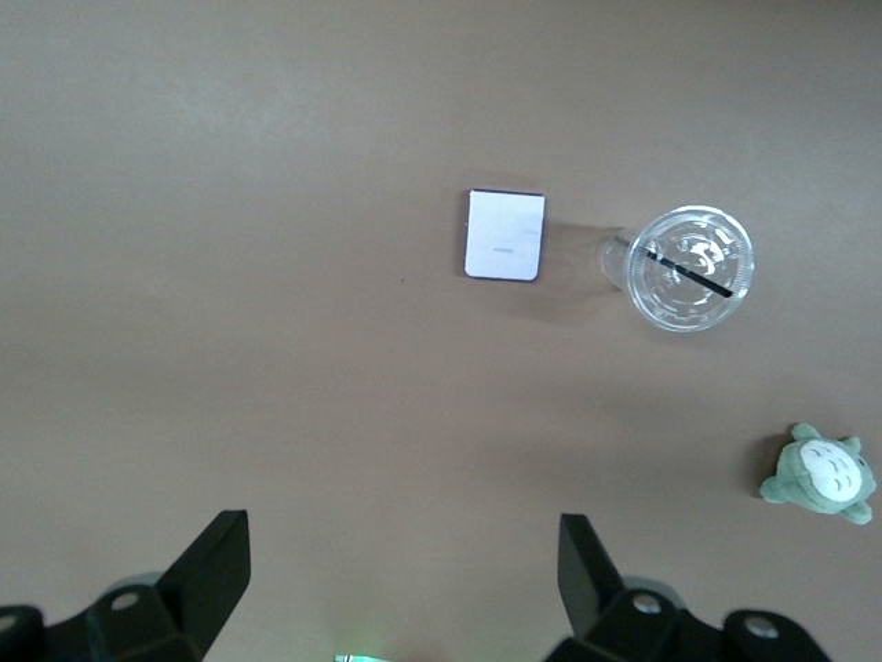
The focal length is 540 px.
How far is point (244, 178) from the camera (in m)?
0.536
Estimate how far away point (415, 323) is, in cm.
56.6
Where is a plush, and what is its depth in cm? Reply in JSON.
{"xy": [824, 476], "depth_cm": 53.6}
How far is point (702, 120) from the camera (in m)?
0.525
